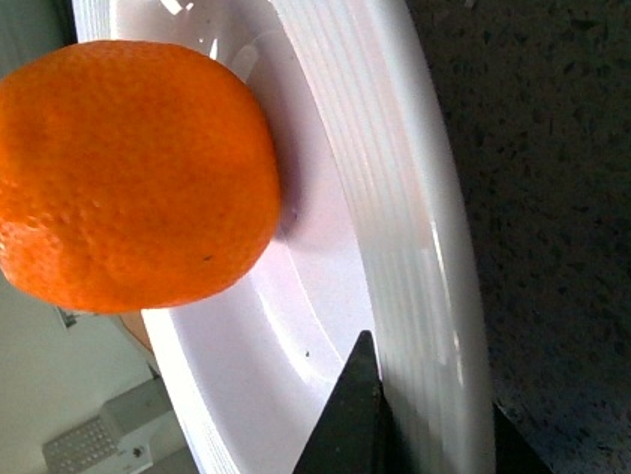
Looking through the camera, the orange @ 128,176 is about 125 millimetres away.
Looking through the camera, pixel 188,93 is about 134 millimetres away.
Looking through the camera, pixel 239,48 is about 157 millimetres away.
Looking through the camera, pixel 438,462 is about 70 millimetres away.
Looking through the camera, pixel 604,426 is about 114 millimetres away.
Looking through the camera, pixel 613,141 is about 87 millimetres away.
